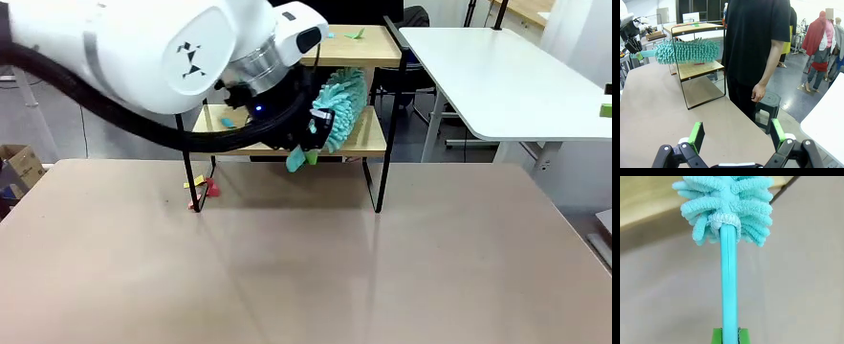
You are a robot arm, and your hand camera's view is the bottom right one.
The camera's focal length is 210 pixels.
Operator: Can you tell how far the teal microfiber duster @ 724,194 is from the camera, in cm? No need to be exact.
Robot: 13cm.
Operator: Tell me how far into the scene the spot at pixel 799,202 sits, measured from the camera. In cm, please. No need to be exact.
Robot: 48cm.
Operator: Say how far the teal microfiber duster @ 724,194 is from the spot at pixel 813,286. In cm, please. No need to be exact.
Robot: 39cm.
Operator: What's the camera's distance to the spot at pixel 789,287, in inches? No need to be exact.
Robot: 17in.
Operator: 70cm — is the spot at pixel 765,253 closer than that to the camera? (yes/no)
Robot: Yes.
